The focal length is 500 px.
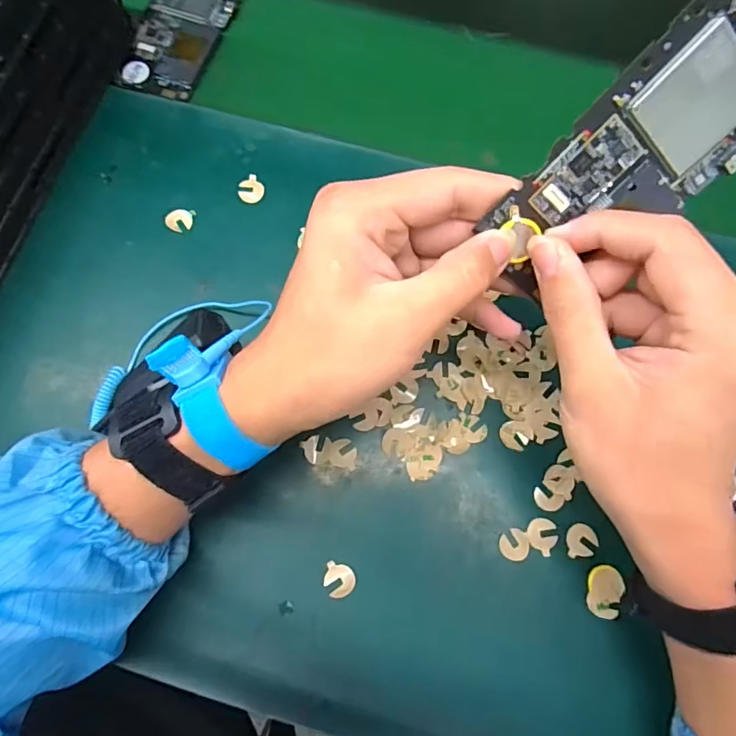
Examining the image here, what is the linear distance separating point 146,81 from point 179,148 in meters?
0.08

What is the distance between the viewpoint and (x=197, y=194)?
1.161 ft

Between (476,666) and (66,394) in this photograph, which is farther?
(66,394)

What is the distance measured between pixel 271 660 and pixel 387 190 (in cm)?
25.4

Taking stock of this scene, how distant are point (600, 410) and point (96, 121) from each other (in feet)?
1.28

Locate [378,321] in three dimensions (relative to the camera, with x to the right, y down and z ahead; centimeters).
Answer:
(0.4, -1.8, 19.6)

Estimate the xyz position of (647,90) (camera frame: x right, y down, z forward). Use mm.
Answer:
(106, -105, 188)

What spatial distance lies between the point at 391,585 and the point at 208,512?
0.373ft

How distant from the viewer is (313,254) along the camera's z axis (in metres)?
0.20

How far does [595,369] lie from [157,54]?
407 mm

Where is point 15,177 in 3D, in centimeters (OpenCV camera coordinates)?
(-23.1, -12.5, 33.2)

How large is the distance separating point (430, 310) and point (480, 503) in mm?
153

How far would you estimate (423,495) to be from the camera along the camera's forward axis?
301 mm

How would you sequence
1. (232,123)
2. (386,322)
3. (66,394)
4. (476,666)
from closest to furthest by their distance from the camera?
(386,322)
(476,666)
(66,394)
(232,123)

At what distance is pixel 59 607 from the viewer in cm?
22.1

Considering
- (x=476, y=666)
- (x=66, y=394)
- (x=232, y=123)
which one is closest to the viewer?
(x=476, y=666)

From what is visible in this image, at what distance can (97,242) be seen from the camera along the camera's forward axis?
344 mm

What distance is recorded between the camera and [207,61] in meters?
0.39

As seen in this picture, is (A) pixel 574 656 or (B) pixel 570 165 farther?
(A) pixel 574 656

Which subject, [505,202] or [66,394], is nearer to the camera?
[505,202]

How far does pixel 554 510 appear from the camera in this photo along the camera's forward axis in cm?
29.8

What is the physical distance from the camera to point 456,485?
0.994ft

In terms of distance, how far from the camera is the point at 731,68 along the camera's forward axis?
18.4 cm
